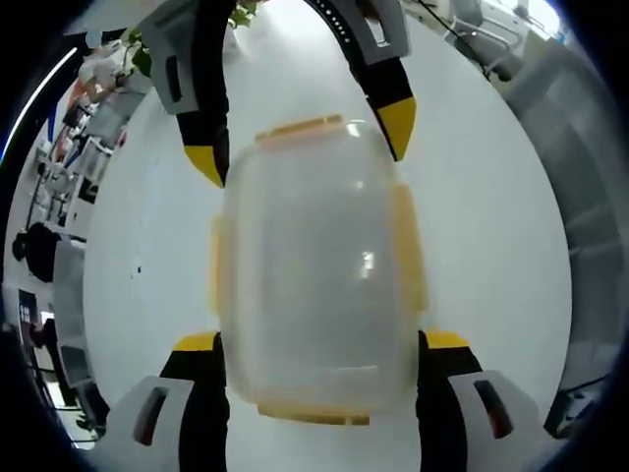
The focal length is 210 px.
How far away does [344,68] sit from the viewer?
23.9 cm

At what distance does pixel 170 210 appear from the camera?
0.822 feet

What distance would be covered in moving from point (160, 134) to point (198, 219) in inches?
13.26

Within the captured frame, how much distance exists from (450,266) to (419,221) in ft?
0.158

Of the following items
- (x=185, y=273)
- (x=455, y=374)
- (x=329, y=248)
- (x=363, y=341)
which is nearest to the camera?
(x=455, y=374)

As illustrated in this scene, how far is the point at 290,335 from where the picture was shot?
130 millimetres

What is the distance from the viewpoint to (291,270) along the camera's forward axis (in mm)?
142

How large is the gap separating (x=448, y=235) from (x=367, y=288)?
92 millimetres

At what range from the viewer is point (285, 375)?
122 millimetres

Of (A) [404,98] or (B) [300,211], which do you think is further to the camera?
(B) [300,211]

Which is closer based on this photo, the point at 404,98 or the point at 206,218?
the point at 404,98

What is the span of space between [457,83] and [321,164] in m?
0.262

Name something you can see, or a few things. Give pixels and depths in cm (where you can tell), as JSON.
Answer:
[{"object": "clear container", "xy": [316, 265]}, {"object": "white table", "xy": [491, 225], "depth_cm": 14.5}, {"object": "yellow latches", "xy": [409, 246]}]

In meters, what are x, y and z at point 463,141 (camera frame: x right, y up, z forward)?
(0.157, 0.105, 0.170)

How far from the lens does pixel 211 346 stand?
0.079 meters

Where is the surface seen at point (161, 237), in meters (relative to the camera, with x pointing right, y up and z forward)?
(-0.233, 0.000, 0.244)

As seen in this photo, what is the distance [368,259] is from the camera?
5.25 inches

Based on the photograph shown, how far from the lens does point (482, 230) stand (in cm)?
14.8
